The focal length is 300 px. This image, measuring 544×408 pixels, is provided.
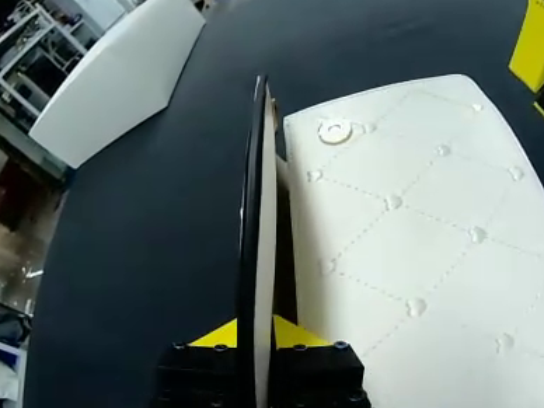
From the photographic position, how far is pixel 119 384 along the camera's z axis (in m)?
0.211

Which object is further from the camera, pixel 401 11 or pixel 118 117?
pixel 118 117

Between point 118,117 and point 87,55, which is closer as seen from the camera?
point 118,117

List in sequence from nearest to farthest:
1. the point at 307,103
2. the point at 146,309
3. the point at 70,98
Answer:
the point at 146,309, the point at 307,103, the point at 70,98

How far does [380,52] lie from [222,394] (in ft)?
1.065

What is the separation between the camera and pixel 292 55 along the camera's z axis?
0.348 m

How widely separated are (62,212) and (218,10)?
0.634m

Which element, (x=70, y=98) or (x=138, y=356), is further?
(x=70, y=98)

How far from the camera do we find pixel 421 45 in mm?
252

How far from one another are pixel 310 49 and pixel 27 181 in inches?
178.90

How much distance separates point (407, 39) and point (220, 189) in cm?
26.0

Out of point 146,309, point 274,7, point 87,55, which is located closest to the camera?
point 146,309

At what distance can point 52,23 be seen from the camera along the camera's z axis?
2.553 m

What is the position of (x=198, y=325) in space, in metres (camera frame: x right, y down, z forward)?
(-0.056, 0.094, 0.210)

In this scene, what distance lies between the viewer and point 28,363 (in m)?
0.303

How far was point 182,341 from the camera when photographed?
0.208 m

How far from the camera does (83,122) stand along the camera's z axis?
449mm

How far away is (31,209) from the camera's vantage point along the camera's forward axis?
10.582 ft

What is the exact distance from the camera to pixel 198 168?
31.1 cm

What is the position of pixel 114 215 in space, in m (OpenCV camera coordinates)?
(-0.209, 0.014, 0.355)

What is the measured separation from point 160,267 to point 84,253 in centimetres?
17.9

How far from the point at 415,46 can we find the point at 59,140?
0.621 metres

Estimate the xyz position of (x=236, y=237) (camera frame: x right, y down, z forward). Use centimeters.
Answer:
(-2.9, 2.7, 23.7)
